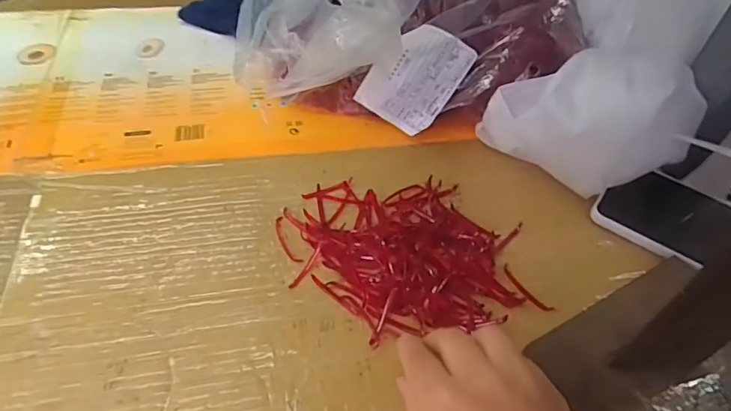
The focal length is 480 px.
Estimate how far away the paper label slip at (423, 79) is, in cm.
43.1
